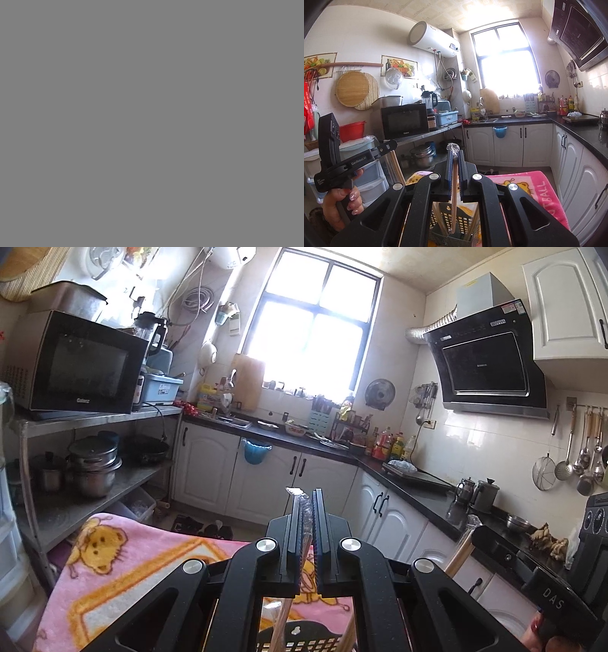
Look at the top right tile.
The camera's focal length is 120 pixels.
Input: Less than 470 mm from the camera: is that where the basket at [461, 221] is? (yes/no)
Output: yes
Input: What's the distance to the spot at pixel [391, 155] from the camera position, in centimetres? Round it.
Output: Somewhere near 20 cm.
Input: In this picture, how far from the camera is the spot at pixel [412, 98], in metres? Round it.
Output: 1.43 m, roughly.
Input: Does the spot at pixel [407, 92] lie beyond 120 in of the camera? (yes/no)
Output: no
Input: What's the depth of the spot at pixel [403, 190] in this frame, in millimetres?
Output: It's about 63 mm away.
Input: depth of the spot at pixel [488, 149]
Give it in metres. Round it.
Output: It's roughly 1.57 m from the lens.
